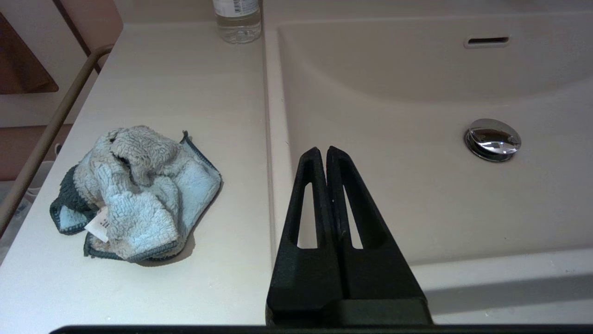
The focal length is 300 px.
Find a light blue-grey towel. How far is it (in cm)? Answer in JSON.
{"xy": [134, 192], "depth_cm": 23.5}
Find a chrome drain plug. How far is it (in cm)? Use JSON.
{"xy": [492, 139], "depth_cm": 38.5}
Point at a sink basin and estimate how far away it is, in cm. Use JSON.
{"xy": [394, 186], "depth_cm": 33.8}
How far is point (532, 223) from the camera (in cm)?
30.8
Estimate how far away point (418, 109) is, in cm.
44.0
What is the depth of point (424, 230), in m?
0.302
